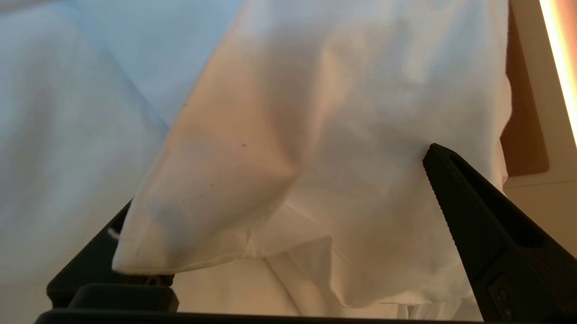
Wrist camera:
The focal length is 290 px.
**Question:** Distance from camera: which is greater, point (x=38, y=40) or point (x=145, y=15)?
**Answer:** Comparing how far point (x=38, y=40) and point (x=145, y=15) are from the camera, the farther is point (x=145, y=15).

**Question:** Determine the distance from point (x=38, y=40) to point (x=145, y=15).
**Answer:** The straight-line distance between point (x=38, y=40) and point (x=145, y=15) is 0.038 m.

